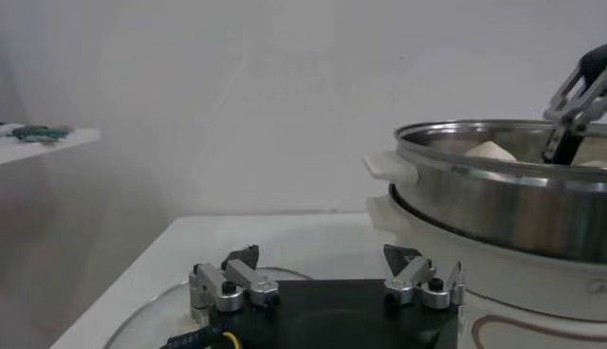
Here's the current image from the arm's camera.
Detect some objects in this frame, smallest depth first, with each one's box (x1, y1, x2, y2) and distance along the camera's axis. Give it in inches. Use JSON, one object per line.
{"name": "metal steamer pot", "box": [365, 119, 607, 264], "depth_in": 9.3}
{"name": "white electric cooker", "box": [364, 46, 607, 349], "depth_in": 9.4}
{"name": "white shelf", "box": [0, 129, 101, 164], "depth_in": 15.8}
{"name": "green cloth", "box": [11, 125, 73, 143], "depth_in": 18.0}

